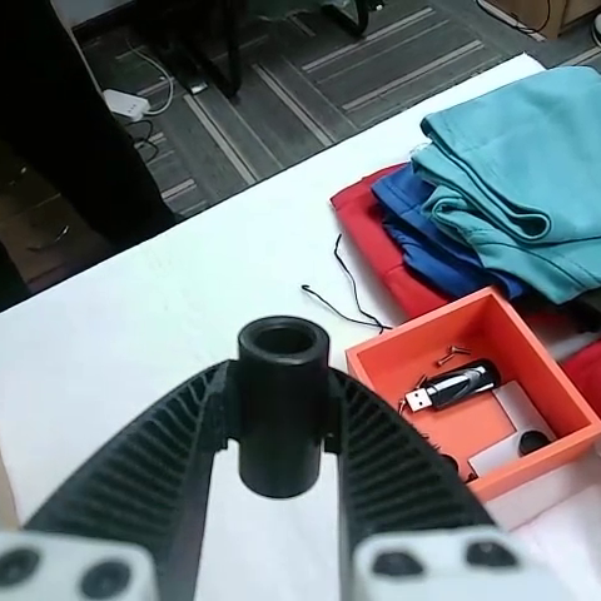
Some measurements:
Given the USB stick and the black sleeve, the farther one from the lens is the USB stick.
Taking its longest dimension, the USB stick measures about 6 centimeters.
A gripper closing on the USB stick needs an opening of about 2 centimeters.
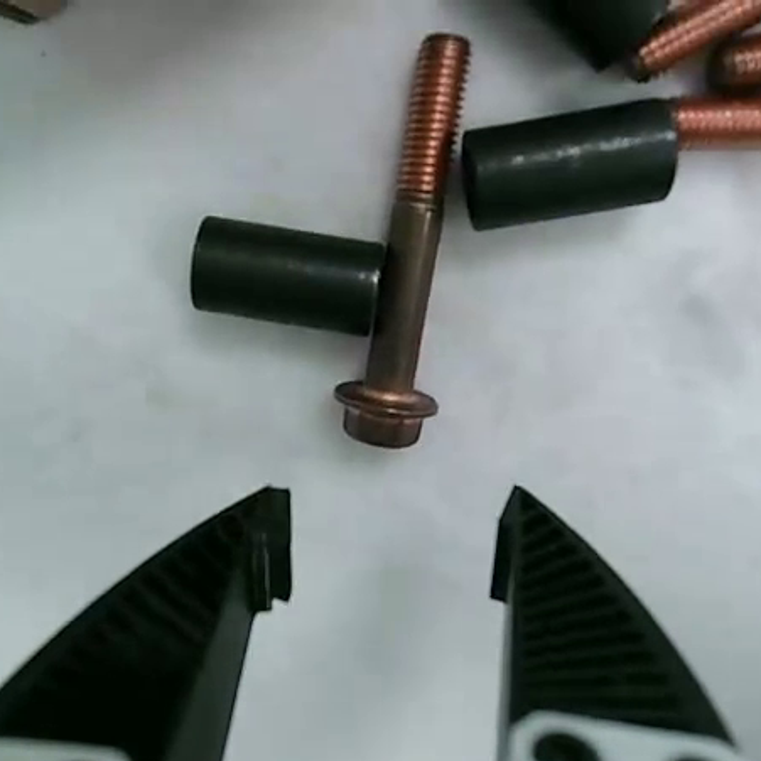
Taking its longest dimension, the loose black sleeve measures about 3 centimeters.
A gripper closing on the loose black sleeve needs an opening of about 2 centimeters.
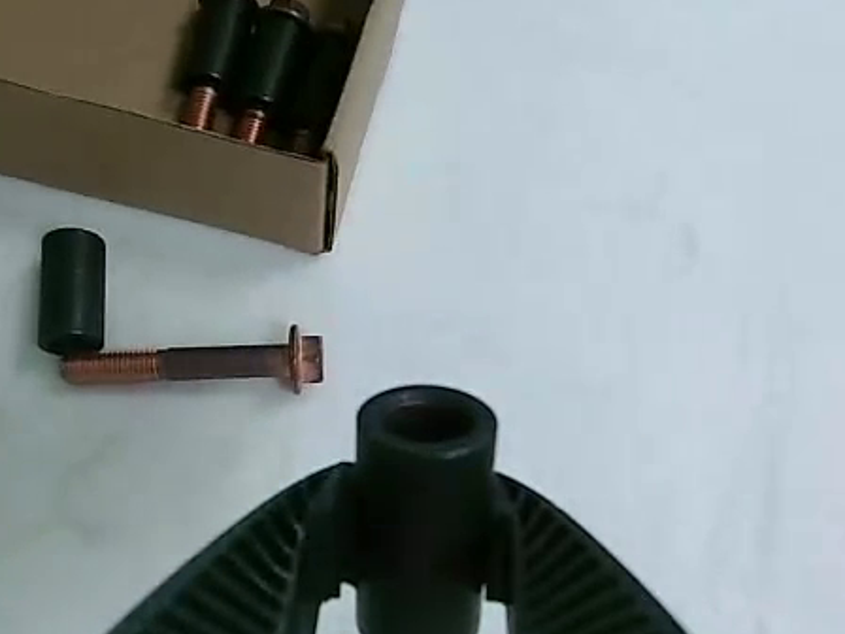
Taking its longest dimension, the loose sleeve at 74,291 measures about 4 centimeters.
